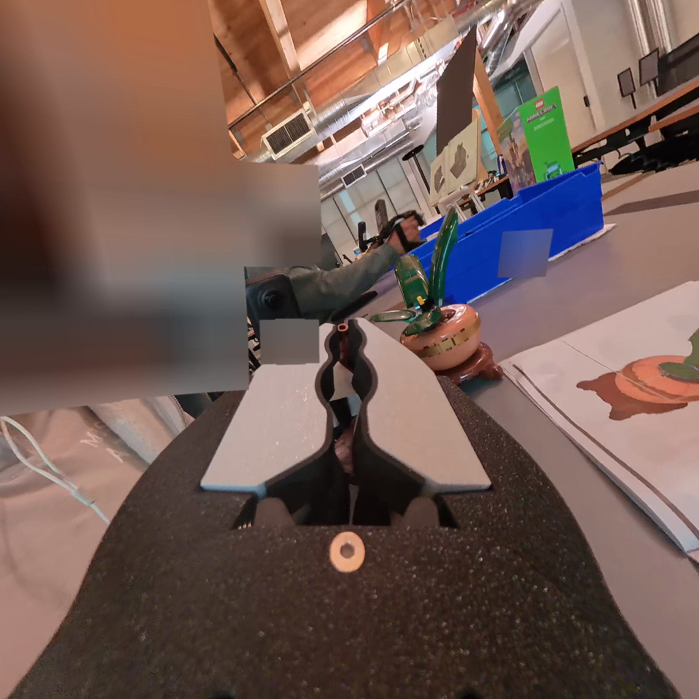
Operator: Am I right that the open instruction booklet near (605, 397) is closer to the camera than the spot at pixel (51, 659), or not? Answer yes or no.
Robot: no
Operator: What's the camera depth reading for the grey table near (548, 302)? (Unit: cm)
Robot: 36.7
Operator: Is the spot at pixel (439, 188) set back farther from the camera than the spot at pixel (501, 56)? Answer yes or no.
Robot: no
